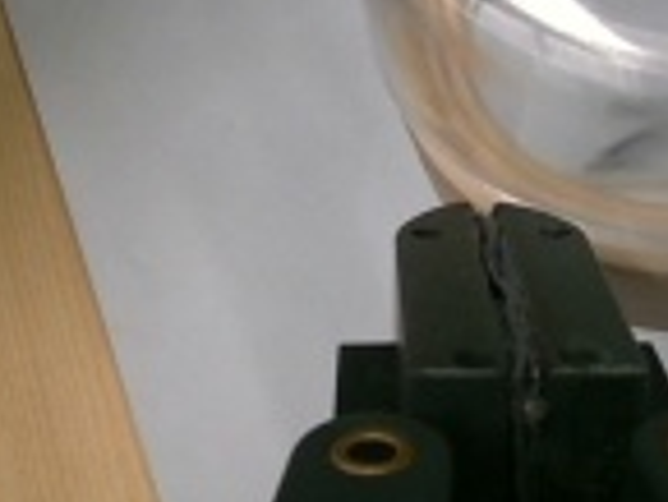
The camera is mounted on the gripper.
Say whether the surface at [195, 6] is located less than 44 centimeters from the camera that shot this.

yep

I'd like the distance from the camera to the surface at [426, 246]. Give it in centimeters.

Approximately 10.1 centimeters.

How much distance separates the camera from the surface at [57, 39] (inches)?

11.3 inches from the camera.

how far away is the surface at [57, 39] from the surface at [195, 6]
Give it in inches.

Straight line: 1.7 inches.

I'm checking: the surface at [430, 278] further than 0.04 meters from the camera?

yep

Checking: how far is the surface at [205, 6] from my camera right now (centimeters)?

27.4 centimeters, roughly.

